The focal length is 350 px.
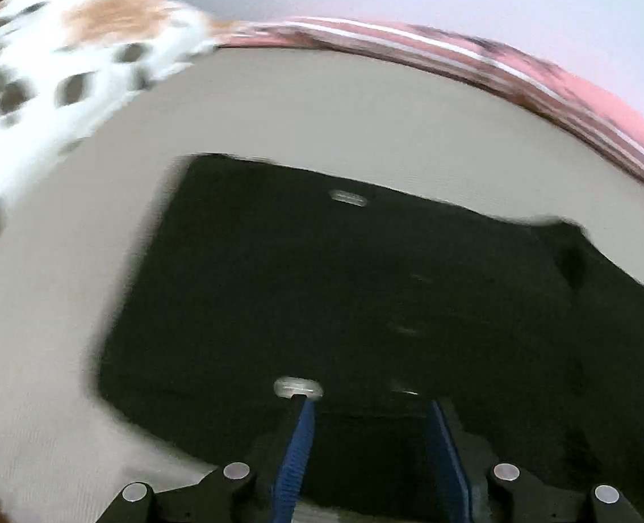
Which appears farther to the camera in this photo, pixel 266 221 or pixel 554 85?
pixel 554 85

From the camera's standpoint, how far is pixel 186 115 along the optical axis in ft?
1.067

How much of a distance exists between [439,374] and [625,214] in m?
0.369

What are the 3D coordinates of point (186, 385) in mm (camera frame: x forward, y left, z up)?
(153, 67, -57)

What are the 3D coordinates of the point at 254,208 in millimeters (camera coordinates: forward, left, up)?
(198, 39, 31)

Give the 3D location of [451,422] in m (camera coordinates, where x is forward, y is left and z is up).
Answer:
(0.090, -0.038, -0.047)

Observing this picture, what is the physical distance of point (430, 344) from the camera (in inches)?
7.01

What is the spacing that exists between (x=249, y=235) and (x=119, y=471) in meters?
0.146

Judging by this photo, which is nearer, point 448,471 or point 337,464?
point 448,471

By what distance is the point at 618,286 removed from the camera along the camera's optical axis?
22.5 cm

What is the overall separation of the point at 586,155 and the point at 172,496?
1.832ft

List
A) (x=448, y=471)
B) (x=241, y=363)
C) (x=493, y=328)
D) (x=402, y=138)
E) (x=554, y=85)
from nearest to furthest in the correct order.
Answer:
1. (x=448, y=471)
2. (x=241, y=363)
3. (x=493, y=328)
4. (x=402, y=138)
5. (x=554, y=85)

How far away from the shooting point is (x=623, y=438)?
0.476 feet

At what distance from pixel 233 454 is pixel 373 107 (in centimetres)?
34.5

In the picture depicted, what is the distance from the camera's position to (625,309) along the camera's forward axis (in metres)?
0.213

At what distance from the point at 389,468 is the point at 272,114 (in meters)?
0.318

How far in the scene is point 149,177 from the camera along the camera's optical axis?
264mm

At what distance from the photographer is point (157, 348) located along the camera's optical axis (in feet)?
0.537

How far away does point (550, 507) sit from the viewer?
0.052 metres

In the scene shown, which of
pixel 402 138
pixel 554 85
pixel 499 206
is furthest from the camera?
pixel 554 85

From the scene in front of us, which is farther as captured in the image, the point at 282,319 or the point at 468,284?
the point at 468,284

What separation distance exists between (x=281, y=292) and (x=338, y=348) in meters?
0.043

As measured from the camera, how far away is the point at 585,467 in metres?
0.135
